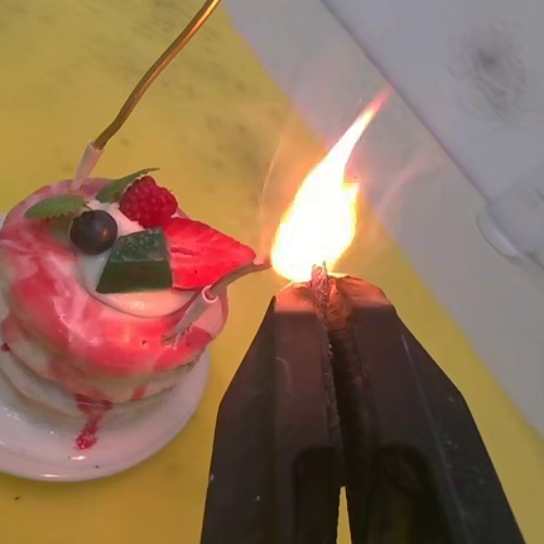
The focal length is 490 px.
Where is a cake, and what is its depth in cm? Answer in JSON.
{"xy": [99, 268], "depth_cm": 15.6}
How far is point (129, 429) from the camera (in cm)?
18.9
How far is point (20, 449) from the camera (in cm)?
17.0
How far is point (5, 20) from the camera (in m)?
0.304
